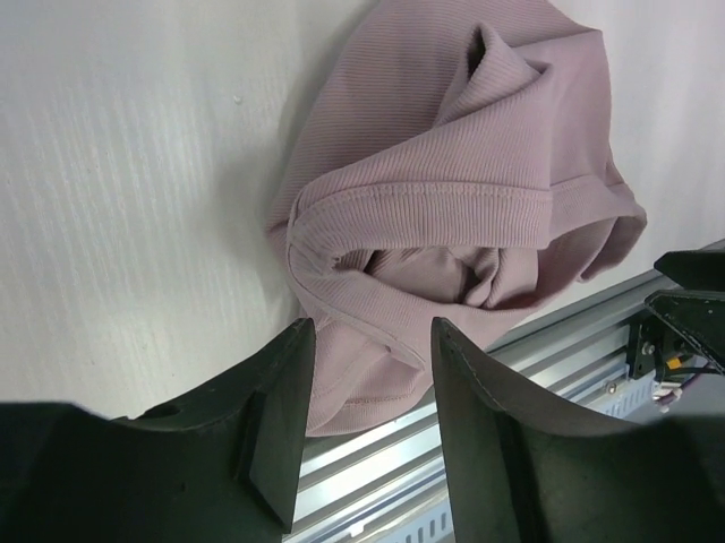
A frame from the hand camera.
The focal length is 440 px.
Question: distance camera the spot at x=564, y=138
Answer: roughly 225 mm

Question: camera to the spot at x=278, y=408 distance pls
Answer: roughly 95 mm

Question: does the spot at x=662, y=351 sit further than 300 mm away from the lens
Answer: yes

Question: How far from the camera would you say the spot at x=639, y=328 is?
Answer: roughly 415 mm

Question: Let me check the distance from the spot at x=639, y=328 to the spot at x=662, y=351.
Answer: roughly 58 mm

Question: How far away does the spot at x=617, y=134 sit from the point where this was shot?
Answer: roughly 331 mm

